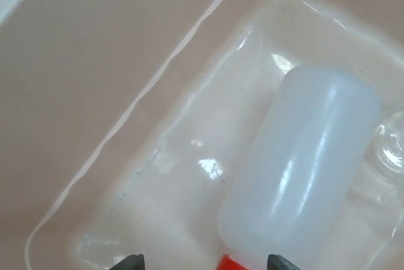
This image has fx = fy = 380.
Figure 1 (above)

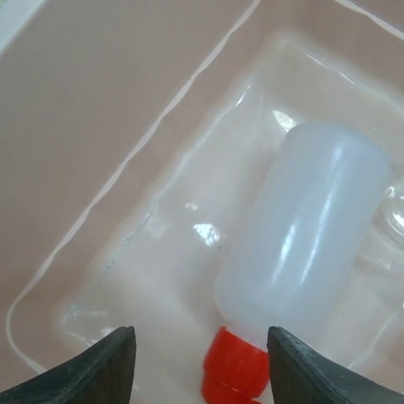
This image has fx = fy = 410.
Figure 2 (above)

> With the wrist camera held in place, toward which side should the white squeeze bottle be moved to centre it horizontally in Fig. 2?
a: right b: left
b: left
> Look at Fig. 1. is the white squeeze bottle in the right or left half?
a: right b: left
a: right
